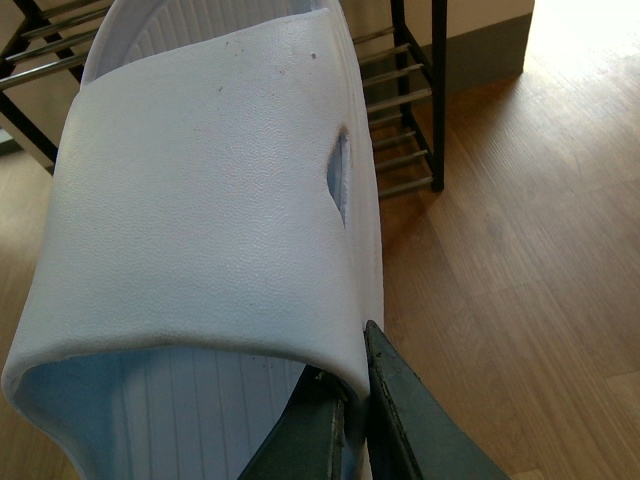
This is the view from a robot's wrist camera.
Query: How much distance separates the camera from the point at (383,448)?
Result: about 7.0 cm
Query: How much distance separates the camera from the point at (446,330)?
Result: about 55.7 cm
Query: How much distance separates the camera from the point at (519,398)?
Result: about 49.3 cm
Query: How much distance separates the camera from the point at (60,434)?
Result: about 9.6 cm
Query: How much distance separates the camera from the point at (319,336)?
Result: about 7.0 cm
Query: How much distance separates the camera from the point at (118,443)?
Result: about 11.4 cm
